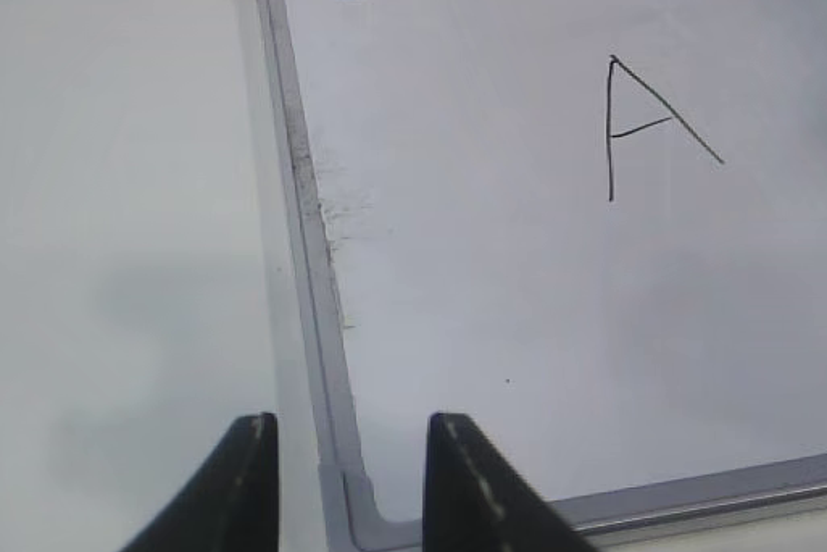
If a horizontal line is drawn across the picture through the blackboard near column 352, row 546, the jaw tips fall above it.
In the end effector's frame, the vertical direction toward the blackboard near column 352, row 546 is down.
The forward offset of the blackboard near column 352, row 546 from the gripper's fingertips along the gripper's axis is 5.5 inches.
